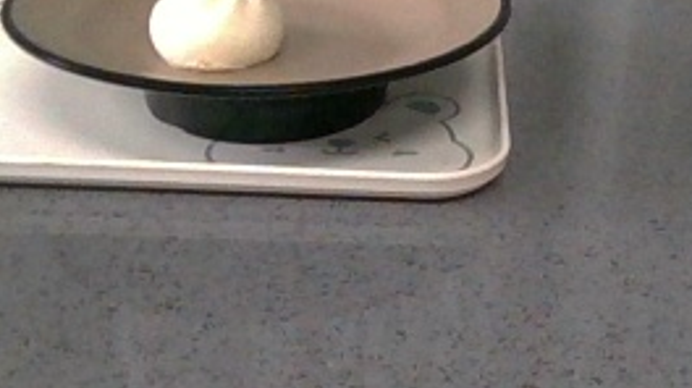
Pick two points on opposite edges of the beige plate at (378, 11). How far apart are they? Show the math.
True span ~ 21.8 cm
Opposite edges: (3, 15), (507, 15)
Span in the image = 507 - 3 = 504 px
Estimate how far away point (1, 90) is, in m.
0.509
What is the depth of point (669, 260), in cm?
38.8
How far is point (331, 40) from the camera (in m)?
0.511
